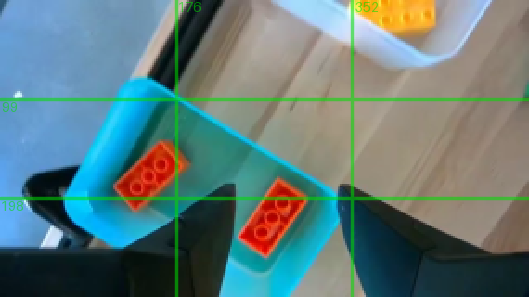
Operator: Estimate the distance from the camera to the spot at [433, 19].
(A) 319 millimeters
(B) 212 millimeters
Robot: B
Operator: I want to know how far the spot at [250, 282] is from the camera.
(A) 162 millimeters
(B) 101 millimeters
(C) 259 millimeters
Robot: C
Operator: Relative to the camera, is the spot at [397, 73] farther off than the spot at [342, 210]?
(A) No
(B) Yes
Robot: B
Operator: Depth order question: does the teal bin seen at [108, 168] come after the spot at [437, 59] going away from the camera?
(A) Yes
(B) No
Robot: A
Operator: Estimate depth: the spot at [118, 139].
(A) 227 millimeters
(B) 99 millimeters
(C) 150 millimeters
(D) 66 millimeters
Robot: A
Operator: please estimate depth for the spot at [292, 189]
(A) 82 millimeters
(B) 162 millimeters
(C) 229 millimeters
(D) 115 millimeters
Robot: C
